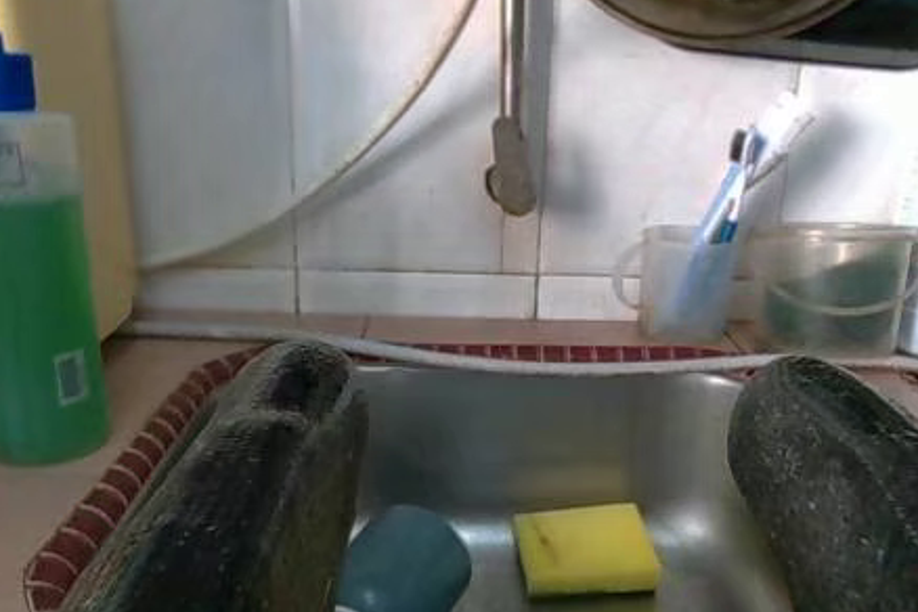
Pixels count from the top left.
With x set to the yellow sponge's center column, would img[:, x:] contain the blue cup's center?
No.

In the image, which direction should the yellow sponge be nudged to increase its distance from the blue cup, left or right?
Right.

